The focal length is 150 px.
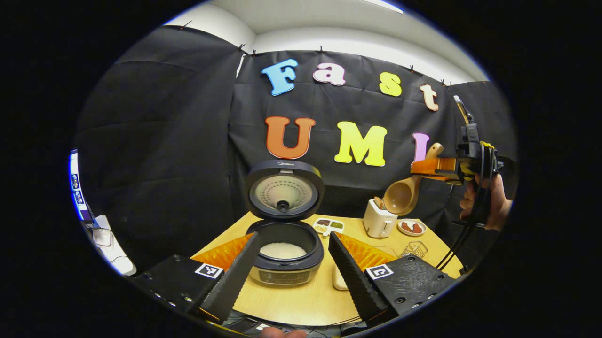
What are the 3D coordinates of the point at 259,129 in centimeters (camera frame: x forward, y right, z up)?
(91.9, -26.4, 30.6)

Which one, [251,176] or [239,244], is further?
[251,176]

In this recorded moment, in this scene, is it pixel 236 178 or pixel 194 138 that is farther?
pixel 236 178

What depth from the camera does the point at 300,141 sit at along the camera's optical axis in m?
0.91

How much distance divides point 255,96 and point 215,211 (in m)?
0.94

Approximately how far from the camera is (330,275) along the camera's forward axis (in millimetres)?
366

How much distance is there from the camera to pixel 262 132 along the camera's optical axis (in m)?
0.92

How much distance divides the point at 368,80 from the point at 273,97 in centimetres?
68.1

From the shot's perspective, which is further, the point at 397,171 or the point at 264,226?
the point at 397,171

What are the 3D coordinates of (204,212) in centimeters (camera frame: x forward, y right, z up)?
(80.2, -61.9, -30.9)

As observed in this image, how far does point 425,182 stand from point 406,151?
0.30 metres

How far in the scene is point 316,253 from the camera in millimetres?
333

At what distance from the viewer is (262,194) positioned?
41.9 cm

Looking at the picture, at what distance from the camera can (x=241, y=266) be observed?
0.274 feet

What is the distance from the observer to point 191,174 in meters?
0.70

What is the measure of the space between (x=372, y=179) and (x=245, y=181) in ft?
2.67

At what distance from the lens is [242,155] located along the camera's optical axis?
3.084 ft
